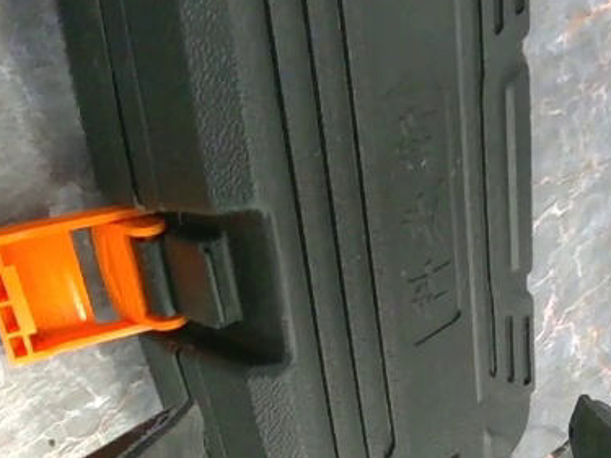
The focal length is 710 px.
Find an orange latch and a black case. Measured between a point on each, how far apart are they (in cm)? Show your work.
Orange latch: pixel (23, 255), depth: about 18.4 cm
Black case: pixel (302, 80), depth: about 17.3 cm
Difference in the image plane: about 8.6 cm
Depth difference = 18.4 - 17.3 = 1.1 cm
Total distance = sqrt(difference in the image plane^2 + depth difference^2) = sqrt(8.6^2 + 1.1^2) = 8.7 cm
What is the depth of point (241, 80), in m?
0.159
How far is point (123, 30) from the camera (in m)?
0.166
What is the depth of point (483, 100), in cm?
22.9
